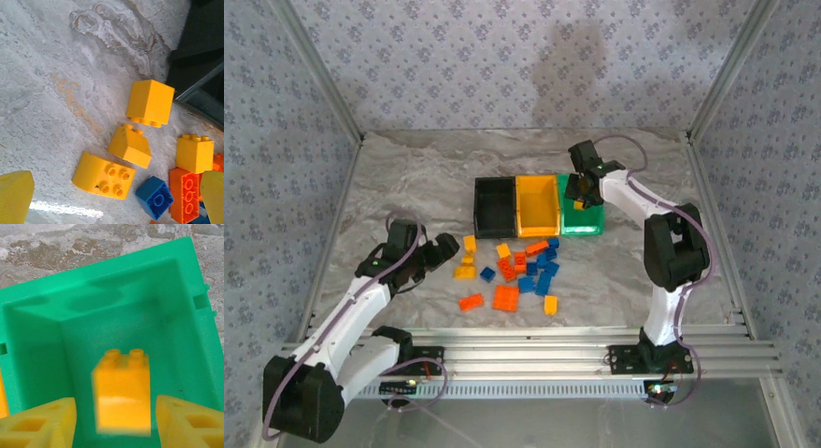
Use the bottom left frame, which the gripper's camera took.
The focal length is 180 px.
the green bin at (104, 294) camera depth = 13 cm.
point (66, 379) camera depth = 16 cm.
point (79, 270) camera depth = 10 cm.
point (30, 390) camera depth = 11 cm.
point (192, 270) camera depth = 9 cm.
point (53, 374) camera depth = 14 cm.
